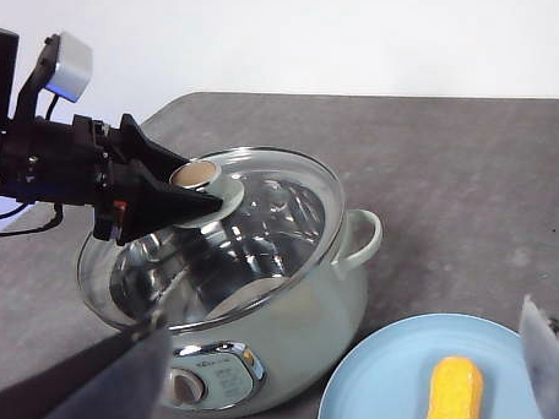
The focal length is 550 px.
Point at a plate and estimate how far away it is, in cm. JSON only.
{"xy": [376, 396], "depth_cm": 47.9}
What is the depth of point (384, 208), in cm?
68.3
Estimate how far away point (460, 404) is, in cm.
42.0
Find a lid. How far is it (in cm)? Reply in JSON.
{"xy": [201, 271], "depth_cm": 57.3}
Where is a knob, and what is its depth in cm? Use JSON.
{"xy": [185, 386], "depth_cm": 42.3}
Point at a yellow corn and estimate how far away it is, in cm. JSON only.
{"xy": [457, 381], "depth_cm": 43.3}
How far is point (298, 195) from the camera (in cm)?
54.0
